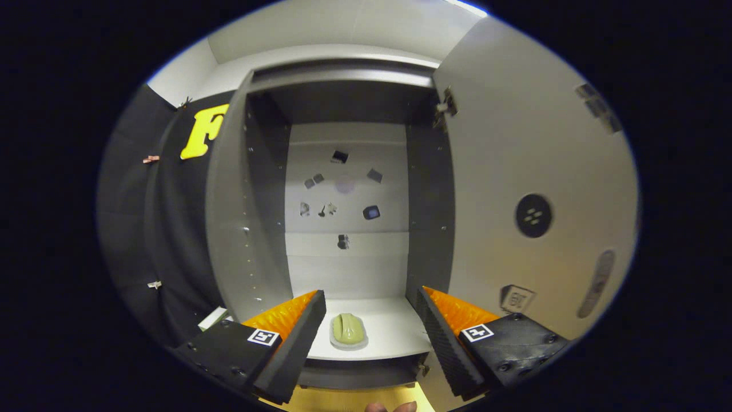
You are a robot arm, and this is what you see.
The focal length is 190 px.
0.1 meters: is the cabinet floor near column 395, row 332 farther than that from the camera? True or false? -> true
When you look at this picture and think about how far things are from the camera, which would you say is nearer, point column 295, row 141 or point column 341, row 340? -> I'd say point column 341, row 340.
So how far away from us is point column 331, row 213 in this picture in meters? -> It's about 0.503 meters away.
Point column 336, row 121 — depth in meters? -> 0.483 meters from the camera.
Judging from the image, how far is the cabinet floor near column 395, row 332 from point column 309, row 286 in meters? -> ~0.284 meters
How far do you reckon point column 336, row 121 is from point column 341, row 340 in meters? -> Approximately 0.625 meters.
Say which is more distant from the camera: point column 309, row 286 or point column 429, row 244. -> Point column 309, row 286 is farther.
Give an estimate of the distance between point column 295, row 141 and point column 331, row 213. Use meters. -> I get 0.271 meters.
